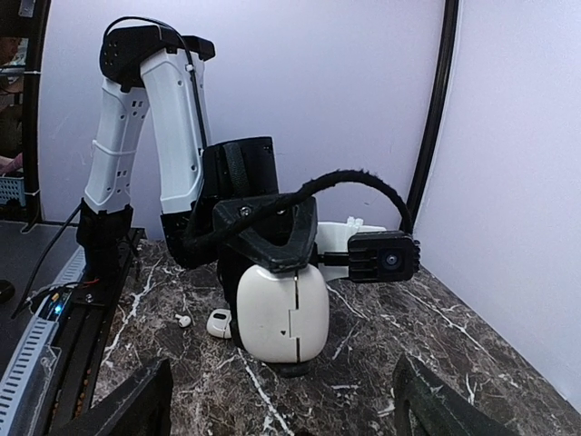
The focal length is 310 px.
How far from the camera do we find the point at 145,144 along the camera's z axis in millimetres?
637

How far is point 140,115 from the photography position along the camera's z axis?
1.244ft

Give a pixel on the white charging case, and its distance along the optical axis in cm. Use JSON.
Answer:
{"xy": [282, 313], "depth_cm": 13.9}

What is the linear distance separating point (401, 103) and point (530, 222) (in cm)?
45.4

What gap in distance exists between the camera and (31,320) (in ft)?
1.11

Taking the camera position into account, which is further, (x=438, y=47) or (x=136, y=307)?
(x=438, y=47)

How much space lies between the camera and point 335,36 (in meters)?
0.66

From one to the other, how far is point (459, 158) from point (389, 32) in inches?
14.75

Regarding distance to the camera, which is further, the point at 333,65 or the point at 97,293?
the point at 333,65

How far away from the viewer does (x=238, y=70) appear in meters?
0.64

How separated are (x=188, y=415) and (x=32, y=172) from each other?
2.094 feet

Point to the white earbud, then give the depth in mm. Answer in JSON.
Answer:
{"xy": [182, 320], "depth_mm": 427}

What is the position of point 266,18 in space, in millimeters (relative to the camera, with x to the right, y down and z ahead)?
(-35, -452, 604)

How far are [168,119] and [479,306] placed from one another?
714 mm

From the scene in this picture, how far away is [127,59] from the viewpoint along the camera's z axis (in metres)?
0.29

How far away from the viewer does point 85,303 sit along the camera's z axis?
404 mm

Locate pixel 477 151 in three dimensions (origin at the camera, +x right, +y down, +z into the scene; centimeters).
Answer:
(47.5, -16.3, 63.9)

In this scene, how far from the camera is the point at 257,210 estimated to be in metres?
0.19

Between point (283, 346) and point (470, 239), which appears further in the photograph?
point (470, 239)
